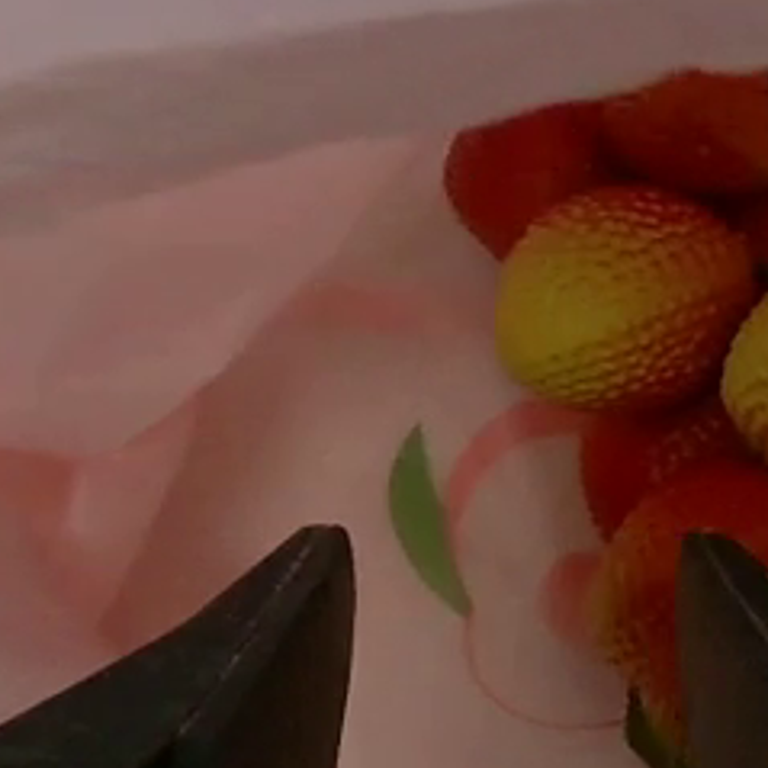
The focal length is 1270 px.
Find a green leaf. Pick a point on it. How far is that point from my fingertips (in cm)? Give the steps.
Where the fingertips would meet: pixel (509, 558), depth ≈ 14.9 cm
Green leaf: pixel (409, 496), depth ≈ 23.6 cm
Ahead = object depth - fingertip depth = 23.6 - 14.9 = 8.7 cm
Right of the fingertips ≈ -1.9 cm
Down from the fingertips ≈ 0.1 cm
Distance = √(ahead² + right² + down²) = √(8.7² + (-1.9)² + 0.1²) = 8.9 cm
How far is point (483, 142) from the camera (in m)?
0.226
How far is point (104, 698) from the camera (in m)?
0.093
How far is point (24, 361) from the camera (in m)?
0.196
